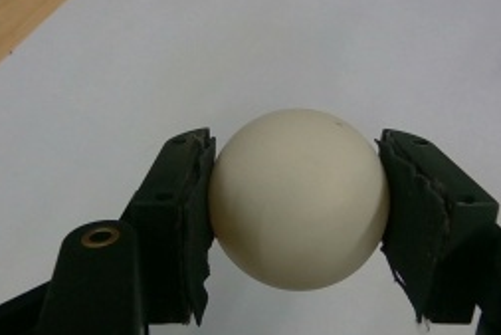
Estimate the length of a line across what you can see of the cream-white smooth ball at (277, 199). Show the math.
Physical size ≈ 3.8 cm
Opposite edges: (210, 199), (389, 199)
Apparent size = 389 - 210 = 179 px
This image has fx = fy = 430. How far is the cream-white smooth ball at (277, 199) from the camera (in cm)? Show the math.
Depth = focal length × physical size / apparent size = 430 × 3.8 / 179 = 9.1 cm
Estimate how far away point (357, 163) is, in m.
0.090
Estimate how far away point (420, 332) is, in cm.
21.5
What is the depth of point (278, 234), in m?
0.085
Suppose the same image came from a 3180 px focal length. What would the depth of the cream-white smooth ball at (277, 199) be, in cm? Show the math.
Depth = focal length × physical size / apparent size = 3180 × 3.8 / 179 = 67.5 cm
